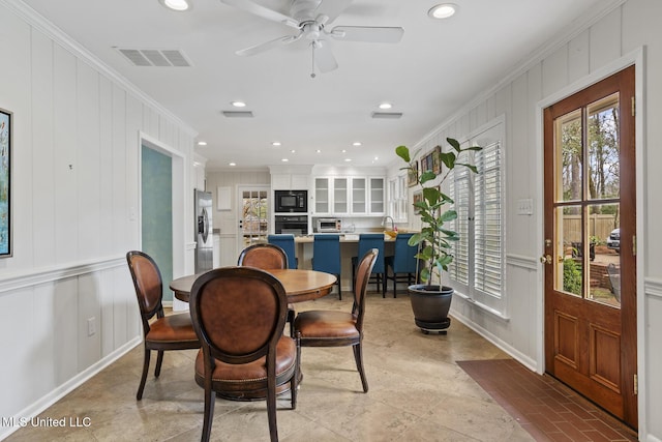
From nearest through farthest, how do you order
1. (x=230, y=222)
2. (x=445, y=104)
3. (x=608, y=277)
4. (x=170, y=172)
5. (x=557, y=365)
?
(x=608, y=277)
(x=557, y=365)
(x=445, y=104)
(x=170, y=172)
(x=230, y=222)

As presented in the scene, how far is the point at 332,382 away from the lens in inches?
105

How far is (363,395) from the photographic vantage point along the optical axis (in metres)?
2.46

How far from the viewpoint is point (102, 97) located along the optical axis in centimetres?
301

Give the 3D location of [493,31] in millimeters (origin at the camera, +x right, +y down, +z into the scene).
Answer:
(1076, -1251, 2465)

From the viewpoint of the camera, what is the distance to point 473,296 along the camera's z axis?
3.99m

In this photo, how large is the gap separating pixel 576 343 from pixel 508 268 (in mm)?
900

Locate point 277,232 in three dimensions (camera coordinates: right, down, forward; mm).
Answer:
(-1184, 253, 8289)

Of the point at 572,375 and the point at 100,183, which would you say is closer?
the point at 572,375

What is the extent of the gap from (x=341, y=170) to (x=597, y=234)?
658 centimetres

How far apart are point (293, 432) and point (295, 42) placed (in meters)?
2.46

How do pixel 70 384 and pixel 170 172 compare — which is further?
pixel 170 172

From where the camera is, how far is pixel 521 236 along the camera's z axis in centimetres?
304

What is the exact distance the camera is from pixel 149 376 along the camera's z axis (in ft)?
9.11

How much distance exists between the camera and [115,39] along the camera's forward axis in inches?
101

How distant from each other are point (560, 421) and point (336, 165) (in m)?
6.82

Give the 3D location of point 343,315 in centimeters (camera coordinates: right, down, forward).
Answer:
(9, 68, 269)

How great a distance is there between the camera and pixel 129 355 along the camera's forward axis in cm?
323

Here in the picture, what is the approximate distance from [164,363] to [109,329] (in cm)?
55

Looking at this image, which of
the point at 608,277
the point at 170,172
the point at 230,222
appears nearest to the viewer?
the point at 608,277

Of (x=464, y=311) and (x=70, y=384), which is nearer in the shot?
(x=70, y=384)

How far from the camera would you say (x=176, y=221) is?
15.7ft

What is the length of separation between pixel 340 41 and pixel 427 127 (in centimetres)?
277
